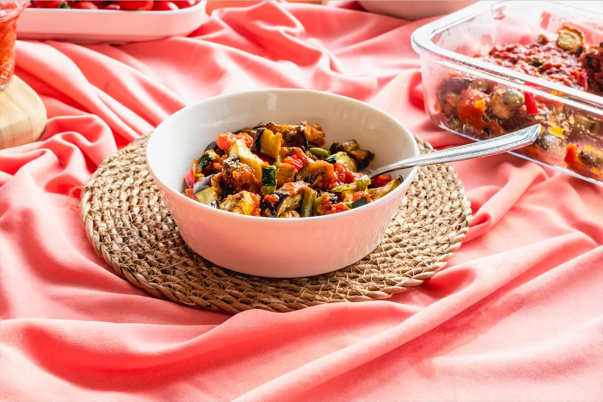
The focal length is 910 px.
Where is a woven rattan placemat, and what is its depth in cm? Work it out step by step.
Location: (216, 288)
Endpoints: (87, 234), (455, 249)
Size in pixels = sqrt((455 - 87)^2 + (249 - 234)^2) = 368 px
Physical size: about 24.6 cm
Distance = focal length * physical size / size in pixels = 910 * 24.6 / 368 = 60.8 cm
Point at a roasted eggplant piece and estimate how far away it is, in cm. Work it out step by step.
Location: (354, 152)
Endpoints: (333, 142), (372, 160)
Size in pixels = sqrt((372 - 333)^2 + (160 - 142)^2) = 43 px
Physical size: about 3.1 cm
Distance = focal length * physical size / size in pixels = 910 * 3.1 / 43 = 65.6 cm
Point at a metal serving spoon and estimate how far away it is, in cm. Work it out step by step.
Location: (465, 150)
Endpoints: (363, 172), (539, 133)
Size in pixels = sqrt((539 - 363)^2 + (172 - 133)^2) = 180 px
Physical size: about 12.3 cm
Distance = focal length * physical size / size in pixels = 910 * 12.3 / 180 = 62.2 cm
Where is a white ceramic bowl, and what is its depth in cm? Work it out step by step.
Location: (279, 233)
Endpoints: (154, 178), (407, 187)
Size in pixels = sqrt((407 - 154)^2 + (187 - 178)^2) = 253 px
Physical size: about 16.4 cm
Distance = focal length * physical size / size in pixels = 910 * 16.4 / 253 = 59.0 cm
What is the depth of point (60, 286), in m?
0.583
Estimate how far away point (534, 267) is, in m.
0.617
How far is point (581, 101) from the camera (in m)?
0.699
